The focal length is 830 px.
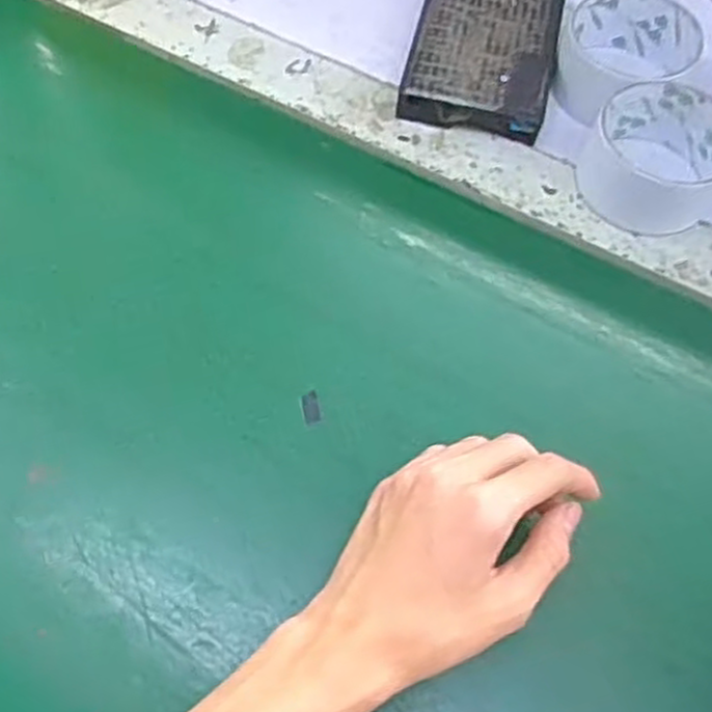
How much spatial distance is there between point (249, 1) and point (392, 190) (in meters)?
0.188

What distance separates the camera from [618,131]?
53.3cm

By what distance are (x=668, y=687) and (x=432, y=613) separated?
136 millimetres

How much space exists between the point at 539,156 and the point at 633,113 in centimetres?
6.1

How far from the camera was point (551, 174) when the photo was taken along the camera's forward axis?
52.7 cm

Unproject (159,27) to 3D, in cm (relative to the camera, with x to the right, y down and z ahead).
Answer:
(-13.5, -22.3, 56.2)

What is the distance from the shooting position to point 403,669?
340 mm

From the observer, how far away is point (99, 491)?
0.415m

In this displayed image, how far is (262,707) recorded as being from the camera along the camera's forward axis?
0.327 m

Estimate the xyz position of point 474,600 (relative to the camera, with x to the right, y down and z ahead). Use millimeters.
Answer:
(49, 102, 348)

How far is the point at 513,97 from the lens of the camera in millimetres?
531

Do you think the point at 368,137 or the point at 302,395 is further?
the point at 368,137

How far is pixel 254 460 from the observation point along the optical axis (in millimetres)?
430

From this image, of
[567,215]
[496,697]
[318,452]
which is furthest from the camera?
[567,215]

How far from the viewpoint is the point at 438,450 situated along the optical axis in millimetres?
405

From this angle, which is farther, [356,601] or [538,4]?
[538,4]

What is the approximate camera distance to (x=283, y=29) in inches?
22.50

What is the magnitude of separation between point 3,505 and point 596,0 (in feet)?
1.545

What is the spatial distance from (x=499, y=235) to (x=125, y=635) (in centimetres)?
30.9

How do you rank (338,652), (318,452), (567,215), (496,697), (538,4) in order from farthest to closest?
(538,4)
(567,215)
(318,452)
(496,697)
(338,652)

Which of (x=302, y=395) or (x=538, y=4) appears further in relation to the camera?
(x=538, y=4)

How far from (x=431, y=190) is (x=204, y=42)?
0.188 metres

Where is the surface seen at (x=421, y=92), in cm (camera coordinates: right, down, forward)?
(4.0, -16.5, 53.1)
